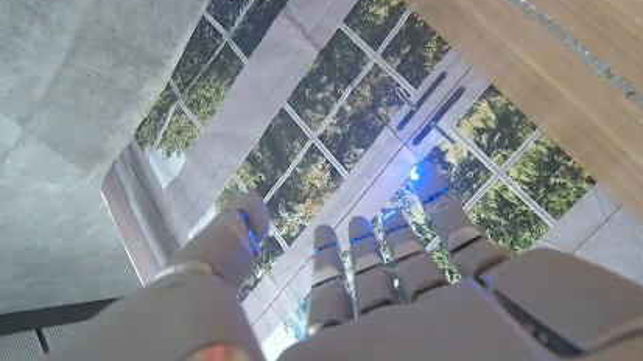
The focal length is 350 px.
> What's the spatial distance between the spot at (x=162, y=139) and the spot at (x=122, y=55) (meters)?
0.200 m
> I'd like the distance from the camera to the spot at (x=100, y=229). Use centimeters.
132.1 cm
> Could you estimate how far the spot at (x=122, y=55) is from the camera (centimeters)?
98.9 cm
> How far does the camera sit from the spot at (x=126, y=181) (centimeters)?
106.7 cm
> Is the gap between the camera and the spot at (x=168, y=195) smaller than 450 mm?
no
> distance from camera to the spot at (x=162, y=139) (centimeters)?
102.2 cm
